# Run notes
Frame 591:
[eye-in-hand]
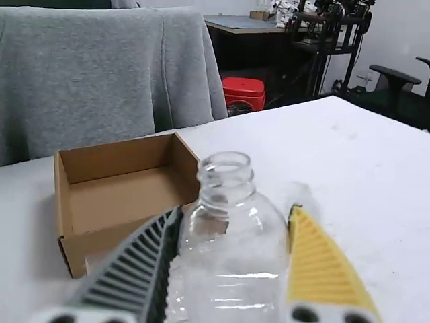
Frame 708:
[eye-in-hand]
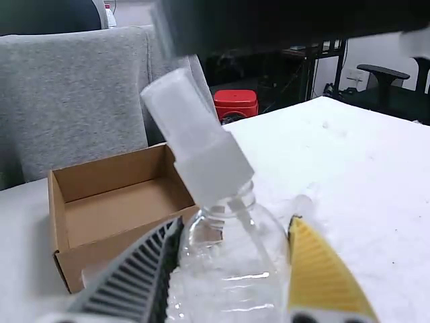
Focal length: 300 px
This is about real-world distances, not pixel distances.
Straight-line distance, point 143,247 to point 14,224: 15.6 inches.
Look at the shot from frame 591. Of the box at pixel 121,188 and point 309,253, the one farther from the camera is the box at pixel 121,188.
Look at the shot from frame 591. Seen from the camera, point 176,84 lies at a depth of 22.5 inches.
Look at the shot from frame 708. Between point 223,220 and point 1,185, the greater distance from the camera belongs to point 1,185.
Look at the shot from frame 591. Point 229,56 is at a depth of 93.7 inches.
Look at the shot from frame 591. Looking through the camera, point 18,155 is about 20.3 inches away.
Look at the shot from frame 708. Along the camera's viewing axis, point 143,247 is 5.1 inches out.
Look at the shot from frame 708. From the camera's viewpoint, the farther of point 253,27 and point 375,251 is point 375,251.
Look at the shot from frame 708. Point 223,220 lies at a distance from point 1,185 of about 20.8 inches.
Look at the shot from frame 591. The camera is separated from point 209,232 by 4.4 inches.
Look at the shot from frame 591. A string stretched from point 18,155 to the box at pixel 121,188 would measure 8.2 inches.
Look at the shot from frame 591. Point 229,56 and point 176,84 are 76.5 inches apart.
